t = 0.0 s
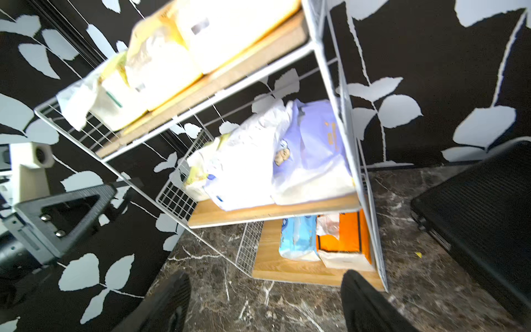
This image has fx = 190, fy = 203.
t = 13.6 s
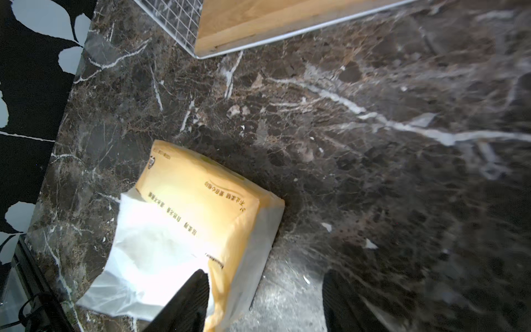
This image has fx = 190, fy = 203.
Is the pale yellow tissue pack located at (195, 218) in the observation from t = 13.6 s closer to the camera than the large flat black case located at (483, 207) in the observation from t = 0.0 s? yep
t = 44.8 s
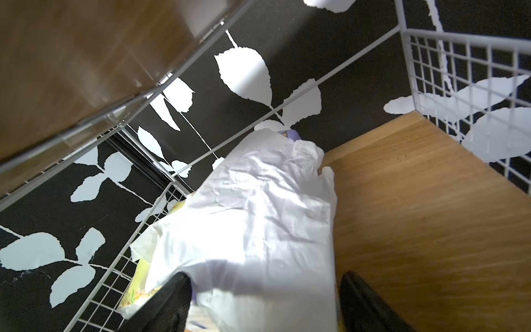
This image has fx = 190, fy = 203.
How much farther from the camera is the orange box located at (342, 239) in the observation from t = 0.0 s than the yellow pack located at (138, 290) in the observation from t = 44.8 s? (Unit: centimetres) 18.3 centimetres
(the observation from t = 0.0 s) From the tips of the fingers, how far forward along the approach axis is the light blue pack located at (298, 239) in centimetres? 24.7 centimetres
